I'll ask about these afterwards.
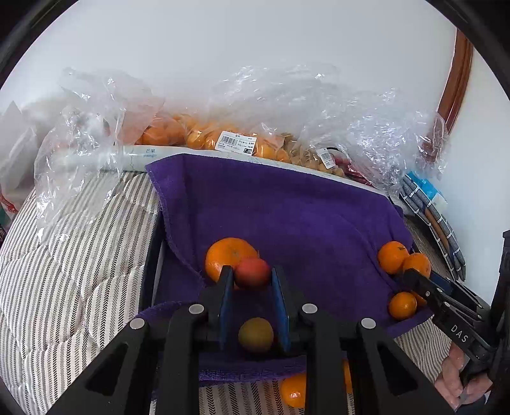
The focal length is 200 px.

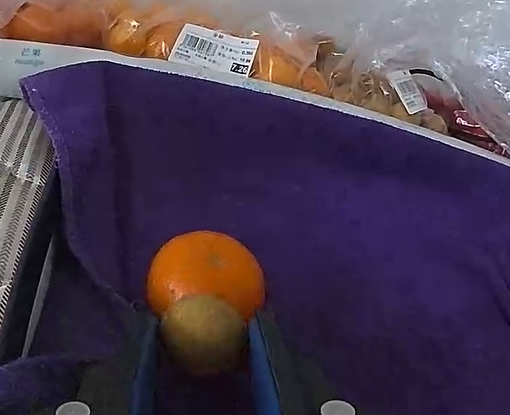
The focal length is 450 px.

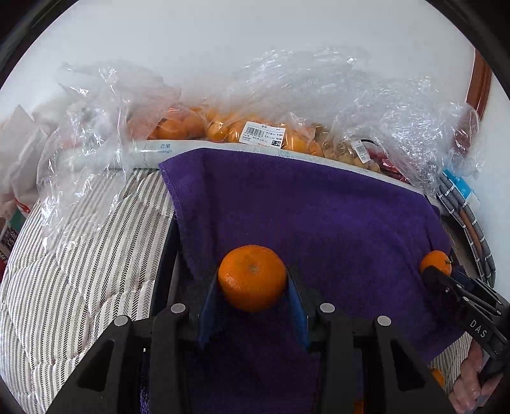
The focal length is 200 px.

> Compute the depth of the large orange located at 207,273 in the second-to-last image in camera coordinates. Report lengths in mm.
142 mm
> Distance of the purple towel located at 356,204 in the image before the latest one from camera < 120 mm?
nope
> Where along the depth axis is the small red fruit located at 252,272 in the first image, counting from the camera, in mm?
114 mm
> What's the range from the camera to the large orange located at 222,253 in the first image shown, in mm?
136 mm
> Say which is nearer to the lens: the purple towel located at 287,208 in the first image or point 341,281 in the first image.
point 341,281 in the first image
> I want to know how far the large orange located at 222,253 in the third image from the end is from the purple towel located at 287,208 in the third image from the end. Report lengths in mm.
121 mm
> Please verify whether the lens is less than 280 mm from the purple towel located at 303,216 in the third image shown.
yep
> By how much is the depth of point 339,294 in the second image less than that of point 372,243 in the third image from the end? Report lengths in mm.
32 mm
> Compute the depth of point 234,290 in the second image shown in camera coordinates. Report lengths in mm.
143 mm
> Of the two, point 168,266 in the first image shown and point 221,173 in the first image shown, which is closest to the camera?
point 168,266 in the first image shown
